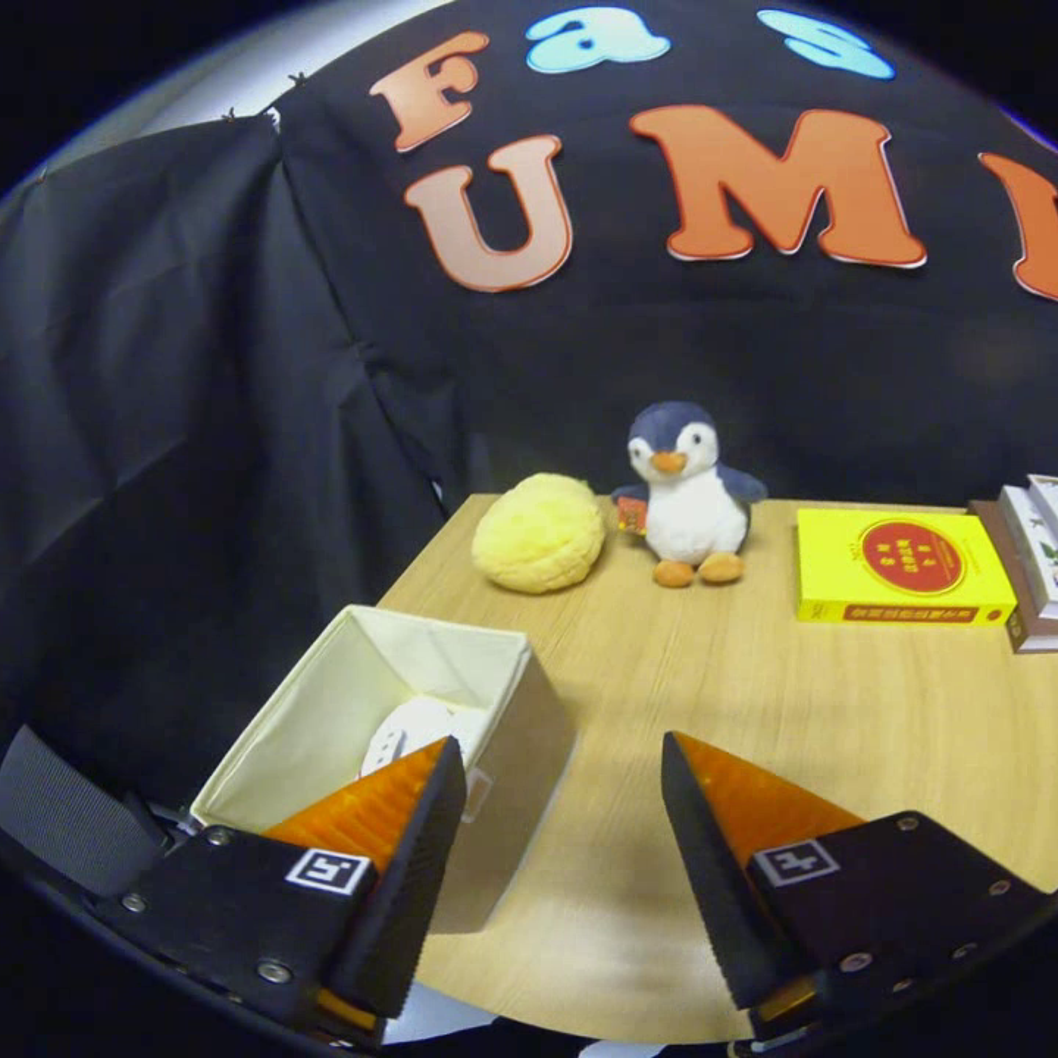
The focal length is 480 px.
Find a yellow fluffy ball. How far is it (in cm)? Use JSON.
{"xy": [541, 532], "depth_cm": 54.8}
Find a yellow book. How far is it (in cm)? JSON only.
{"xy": [902, 565], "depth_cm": 43.3}
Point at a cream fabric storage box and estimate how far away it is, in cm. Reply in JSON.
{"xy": [495, 736], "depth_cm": 27.1}
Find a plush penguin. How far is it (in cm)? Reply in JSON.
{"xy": [686, 497], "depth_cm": 52.3}
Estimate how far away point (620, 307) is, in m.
0.647
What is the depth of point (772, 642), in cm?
45.0
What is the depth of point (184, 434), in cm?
66.3
